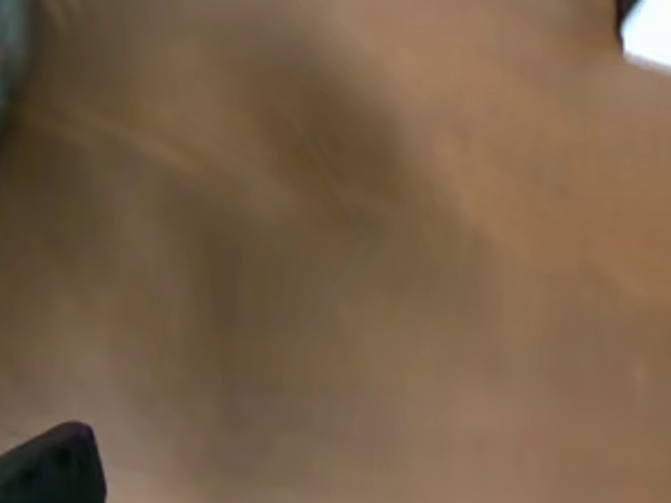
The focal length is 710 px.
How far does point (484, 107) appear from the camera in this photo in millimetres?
470

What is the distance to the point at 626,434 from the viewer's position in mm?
419

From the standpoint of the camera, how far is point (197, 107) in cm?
42.8

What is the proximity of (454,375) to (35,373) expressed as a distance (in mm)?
217

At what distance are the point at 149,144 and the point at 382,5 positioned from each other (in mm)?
186

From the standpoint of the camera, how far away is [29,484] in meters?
0.092

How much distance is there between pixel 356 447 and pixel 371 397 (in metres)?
0.028

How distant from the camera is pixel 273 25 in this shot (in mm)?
457

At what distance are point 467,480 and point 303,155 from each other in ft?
0.689

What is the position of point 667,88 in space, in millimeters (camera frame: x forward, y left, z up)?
(512, -257, 126)

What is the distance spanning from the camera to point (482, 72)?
18.86 inches

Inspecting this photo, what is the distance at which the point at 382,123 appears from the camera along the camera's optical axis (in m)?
0.451

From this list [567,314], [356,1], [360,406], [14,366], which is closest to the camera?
[14,366]

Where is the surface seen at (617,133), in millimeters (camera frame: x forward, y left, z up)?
(488, -205, 85)

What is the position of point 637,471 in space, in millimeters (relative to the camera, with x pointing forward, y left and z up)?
(413, -182, -133)

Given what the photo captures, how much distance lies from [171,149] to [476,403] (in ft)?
0.747

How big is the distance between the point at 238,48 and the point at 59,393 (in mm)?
222

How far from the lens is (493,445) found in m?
0.401

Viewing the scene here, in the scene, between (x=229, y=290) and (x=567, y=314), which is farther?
(x=567, y=314)

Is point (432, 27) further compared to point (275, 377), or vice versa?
point (432, 27)

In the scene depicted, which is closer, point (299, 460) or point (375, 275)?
point (299, 460)

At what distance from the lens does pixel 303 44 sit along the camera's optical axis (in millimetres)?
457

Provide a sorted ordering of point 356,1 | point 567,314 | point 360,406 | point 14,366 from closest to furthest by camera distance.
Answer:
1. point 14,366
2. point 360,406
3. point 567,314
4. point 356,1
